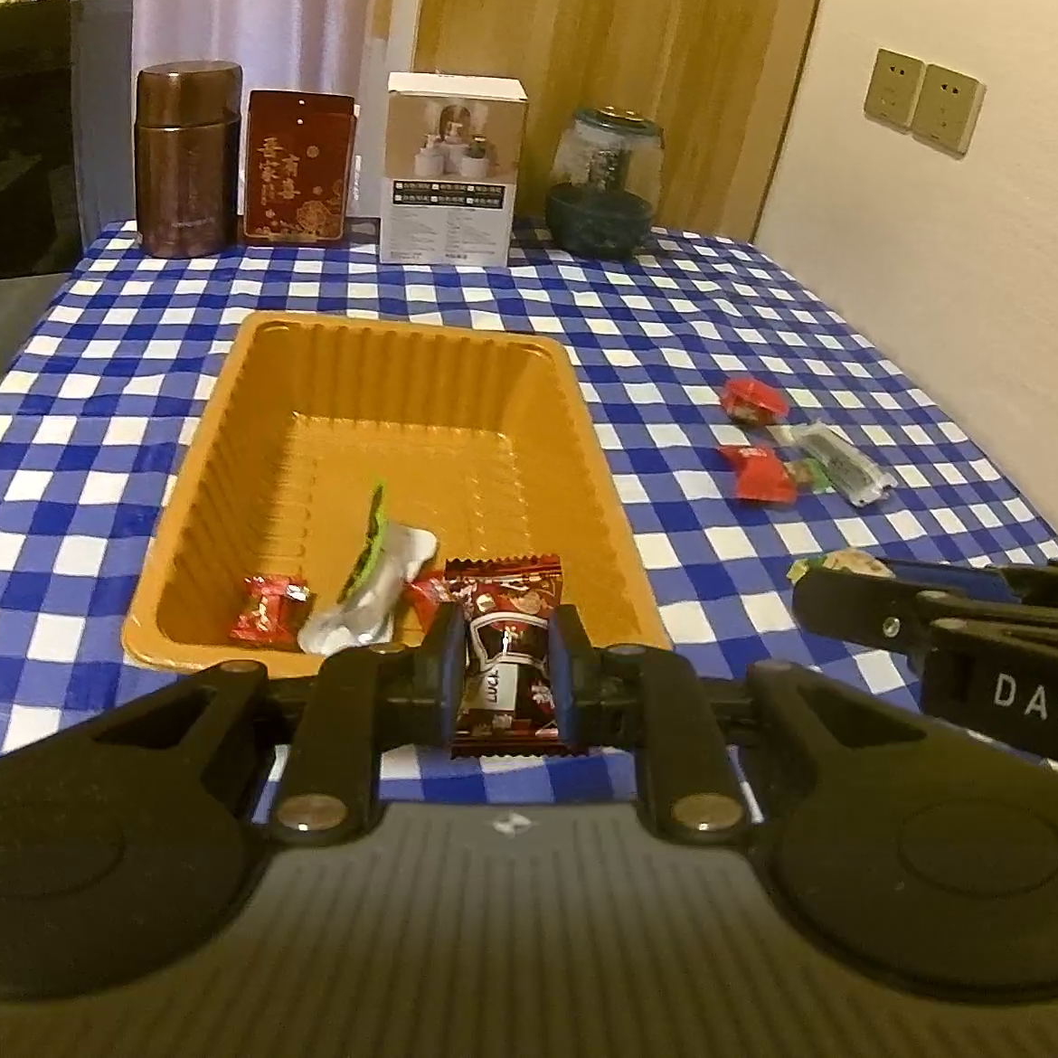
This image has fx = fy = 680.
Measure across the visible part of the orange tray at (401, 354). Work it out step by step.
True size ≈ 21.6 cm
Opposite edges: (169, 488), (624, 513)
Size in the image = √((624 − 169)² + (513 − 488)²) = 456 px
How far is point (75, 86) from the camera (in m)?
0.610
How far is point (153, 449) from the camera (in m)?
0.389
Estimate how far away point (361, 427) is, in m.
0.446
